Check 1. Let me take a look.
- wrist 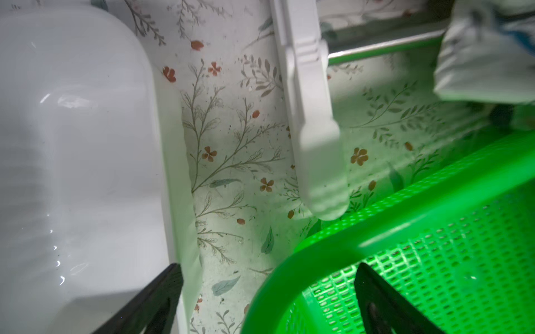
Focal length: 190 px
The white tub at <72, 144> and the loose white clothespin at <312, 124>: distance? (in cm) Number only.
22.1
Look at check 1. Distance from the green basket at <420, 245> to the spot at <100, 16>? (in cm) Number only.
29.4
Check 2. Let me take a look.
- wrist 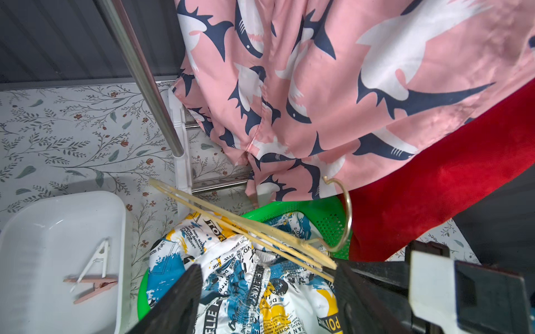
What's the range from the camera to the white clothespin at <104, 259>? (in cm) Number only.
33.4
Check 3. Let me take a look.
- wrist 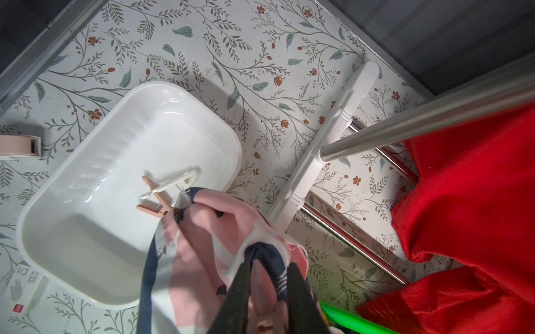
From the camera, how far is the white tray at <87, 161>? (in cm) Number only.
22.9
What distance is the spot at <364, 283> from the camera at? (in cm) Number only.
34.0
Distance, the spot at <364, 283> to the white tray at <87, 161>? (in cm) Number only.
46.0
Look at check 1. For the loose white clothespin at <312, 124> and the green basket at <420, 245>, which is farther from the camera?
green basket
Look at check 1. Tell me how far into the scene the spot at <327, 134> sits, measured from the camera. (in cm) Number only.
13.6
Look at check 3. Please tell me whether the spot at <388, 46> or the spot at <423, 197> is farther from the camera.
spot at <388, 46>
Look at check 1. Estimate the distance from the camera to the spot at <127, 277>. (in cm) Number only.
18.3
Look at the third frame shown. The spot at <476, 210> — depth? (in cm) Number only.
25.6
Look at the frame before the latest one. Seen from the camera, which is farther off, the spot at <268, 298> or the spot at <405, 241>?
spot at <268, 298>
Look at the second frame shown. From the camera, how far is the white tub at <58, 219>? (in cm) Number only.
34.6
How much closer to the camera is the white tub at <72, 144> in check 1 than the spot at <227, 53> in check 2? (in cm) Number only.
12.8
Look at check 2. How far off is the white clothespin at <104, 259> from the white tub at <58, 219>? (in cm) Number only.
11.6
